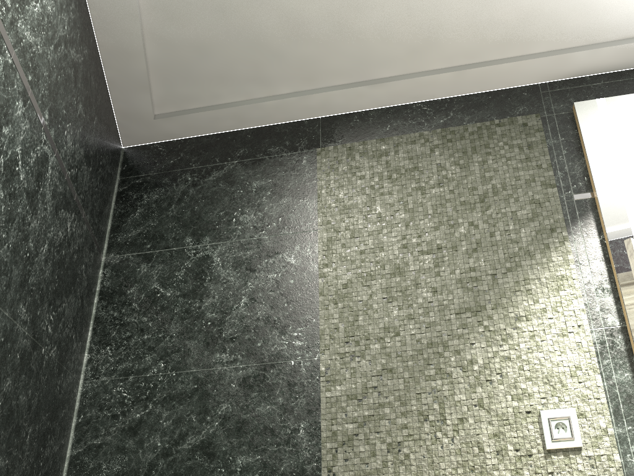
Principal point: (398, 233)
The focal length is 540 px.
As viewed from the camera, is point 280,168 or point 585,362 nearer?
point 585,362

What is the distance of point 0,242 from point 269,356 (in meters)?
1.06

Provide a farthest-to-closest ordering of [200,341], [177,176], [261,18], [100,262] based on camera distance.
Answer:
[177,176]
[100,262]
[200,341]
[261,18]

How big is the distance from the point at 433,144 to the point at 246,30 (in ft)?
3.02

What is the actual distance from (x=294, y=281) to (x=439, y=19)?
123 cm

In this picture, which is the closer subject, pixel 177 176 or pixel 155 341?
pixel 155 341

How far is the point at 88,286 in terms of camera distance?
229 centimetres

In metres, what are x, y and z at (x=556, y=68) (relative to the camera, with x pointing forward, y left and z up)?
(2.44, -0.72, 0.74)

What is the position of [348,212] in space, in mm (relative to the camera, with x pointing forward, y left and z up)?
(2392, 218, 93)

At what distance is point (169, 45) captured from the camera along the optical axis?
221 centimetres

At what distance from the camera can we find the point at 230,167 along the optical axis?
103 inches

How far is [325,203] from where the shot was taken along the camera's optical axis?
7.97 ft

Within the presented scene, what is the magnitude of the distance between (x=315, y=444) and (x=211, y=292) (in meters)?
0.80

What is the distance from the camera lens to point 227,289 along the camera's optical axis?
2.34m

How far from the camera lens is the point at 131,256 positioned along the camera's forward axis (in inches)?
97.8

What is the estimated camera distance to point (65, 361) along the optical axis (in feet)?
6.64

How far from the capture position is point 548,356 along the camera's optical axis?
6.58ft

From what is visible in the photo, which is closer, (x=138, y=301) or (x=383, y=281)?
(x=383, y=281)

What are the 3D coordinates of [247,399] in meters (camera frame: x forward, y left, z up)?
(2.12, 0.59, -0.65)

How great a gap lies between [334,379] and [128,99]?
156 cm

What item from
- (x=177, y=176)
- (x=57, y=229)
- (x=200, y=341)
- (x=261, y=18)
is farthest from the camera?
(x=177, y=176)

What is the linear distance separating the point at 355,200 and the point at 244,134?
0.71 meters

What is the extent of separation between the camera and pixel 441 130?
2.49 meters
